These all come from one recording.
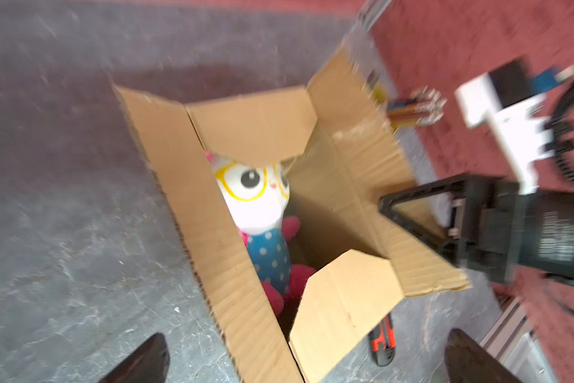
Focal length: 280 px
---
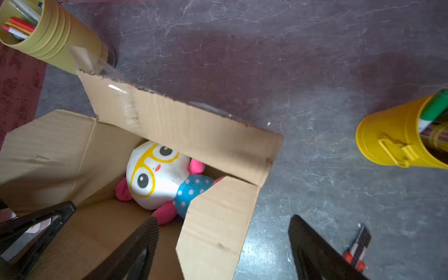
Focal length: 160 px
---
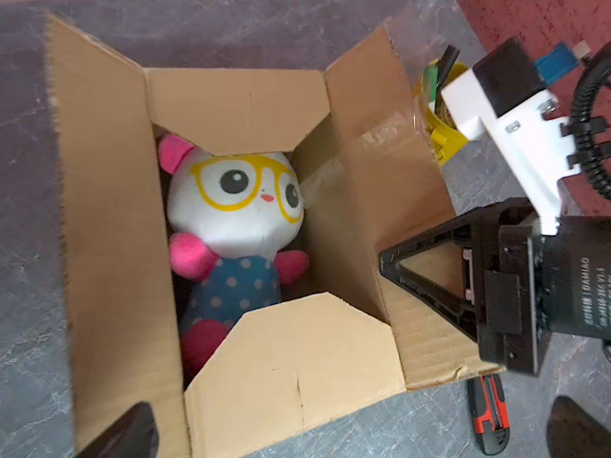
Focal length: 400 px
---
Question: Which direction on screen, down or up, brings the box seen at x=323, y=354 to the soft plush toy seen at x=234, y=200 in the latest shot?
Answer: up

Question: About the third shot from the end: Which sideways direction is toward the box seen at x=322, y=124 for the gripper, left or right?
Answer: right

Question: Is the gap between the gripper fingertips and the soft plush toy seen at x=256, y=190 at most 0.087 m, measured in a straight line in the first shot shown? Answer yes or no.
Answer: No.

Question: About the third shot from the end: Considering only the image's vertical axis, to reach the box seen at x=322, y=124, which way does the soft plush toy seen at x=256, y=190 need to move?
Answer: up

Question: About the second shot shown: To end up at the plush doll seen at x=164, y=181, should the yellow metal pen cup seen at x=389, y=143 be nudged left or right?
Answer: left

